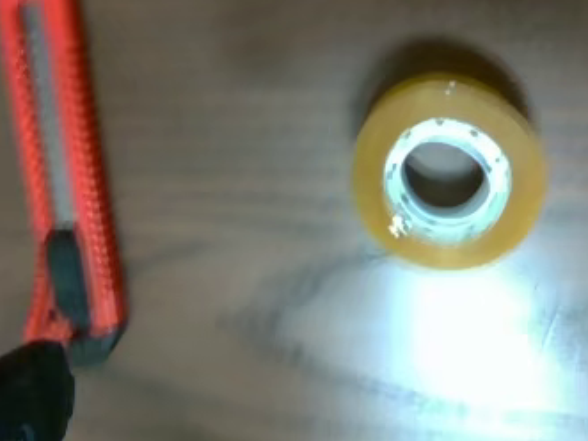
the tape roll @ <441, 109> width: 5 centimetres
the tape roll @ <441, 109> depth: 16 centimetres
